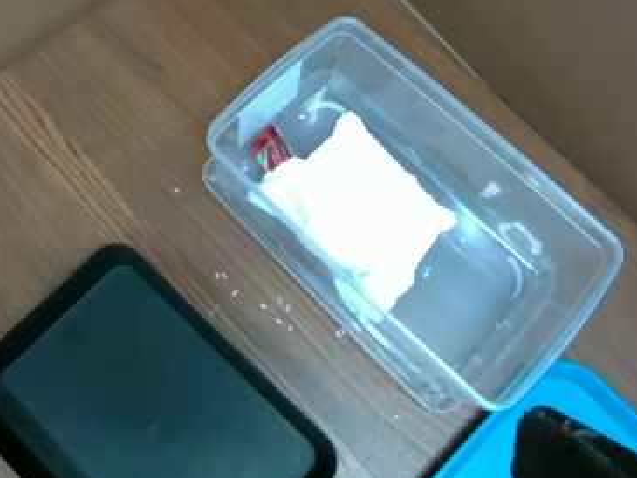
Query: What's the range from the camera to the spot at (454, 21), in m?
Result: I'd say 0.634 metres.
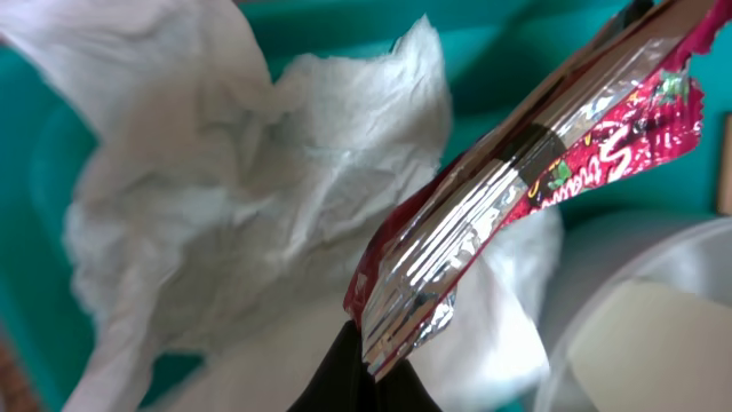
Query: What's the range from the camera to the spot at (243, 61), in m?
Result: I'd say 0.113 metres.
